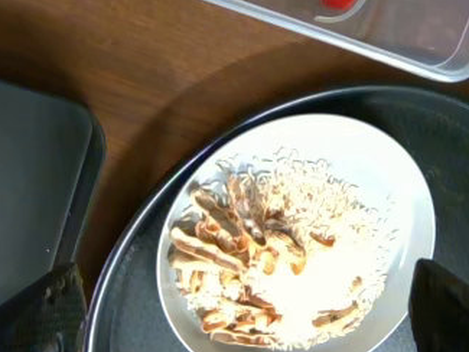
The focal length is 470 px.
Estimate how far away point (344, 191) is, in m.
0.309
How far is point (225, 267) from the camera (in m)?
0.288
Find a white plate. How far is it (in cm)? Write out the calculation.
Location: (370, 160)
Opposite edges: (159, 246), (433, 246)
Apparent size = 433 - 159 = 274 px
Physical size: about 18.7 cm
Distance = focal length * physical size / apparent size = 470 * 18.7 / 274 = 32.1 cm
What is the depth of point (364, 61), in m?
0.306
